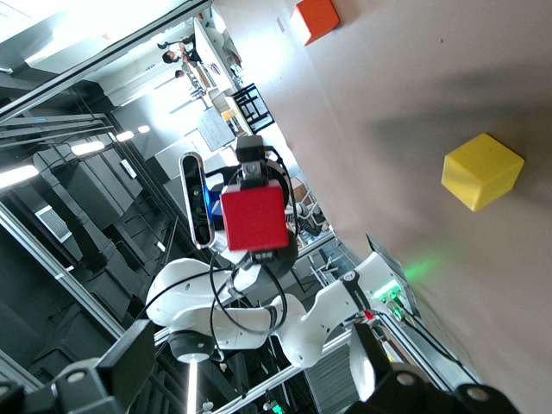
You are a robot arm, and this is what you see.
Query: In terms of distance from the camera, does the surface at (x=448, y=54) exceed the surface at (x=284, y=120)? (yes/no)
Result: no
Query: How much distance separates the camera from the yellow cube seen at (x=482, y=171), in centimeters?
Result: about 31.1 centimetres
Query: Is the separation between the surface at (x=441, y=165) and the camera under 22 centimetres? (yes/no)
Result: no
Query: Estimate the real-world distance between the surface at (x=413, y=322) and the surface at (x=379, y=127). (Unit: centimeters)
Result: about 70.3 centimetres
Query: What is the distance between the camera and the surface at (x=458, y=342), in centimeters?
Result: about 76.8 centimetres
